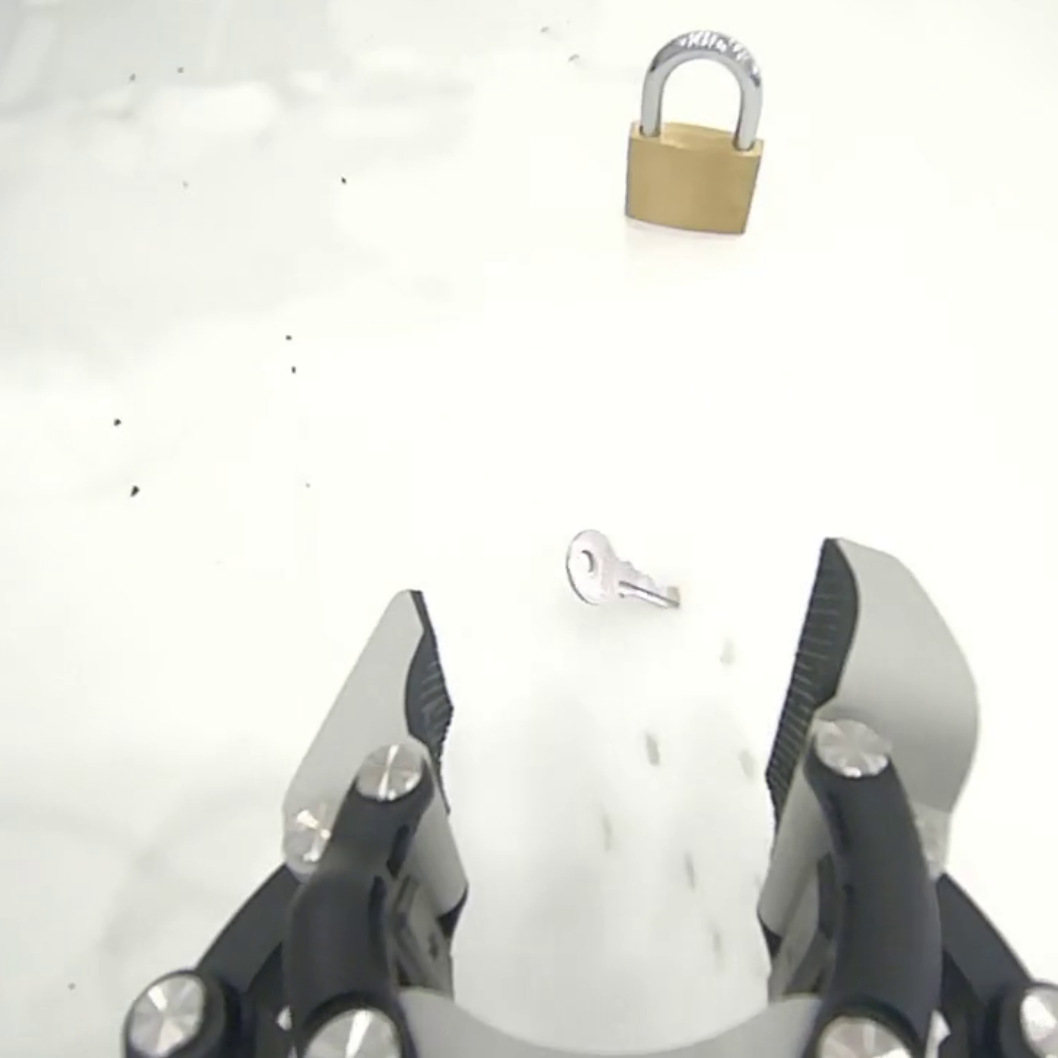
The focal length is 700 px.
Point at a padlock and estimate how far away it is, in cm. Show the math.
Location: (690, 175)
Opposite edges: (640, 118), (762, 144)
Span in the image = √((762 - 640)² + (144 - 118)²) = 125 px
Physical span ≈ 4.1 cm
Depth = focal length × physical span / span in the image = 700 × 4.1 / 125 = 23.0 cm
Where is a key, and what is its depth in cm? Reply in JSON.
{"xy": [599, 576], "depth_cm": 19.7}
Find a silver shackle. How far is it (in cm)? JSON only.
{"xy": [697, 47], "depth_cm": 20.2}
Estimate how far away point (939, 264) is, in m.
0.244
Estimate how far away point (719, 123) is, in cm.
27.4
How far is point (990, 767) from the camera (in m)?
0.179
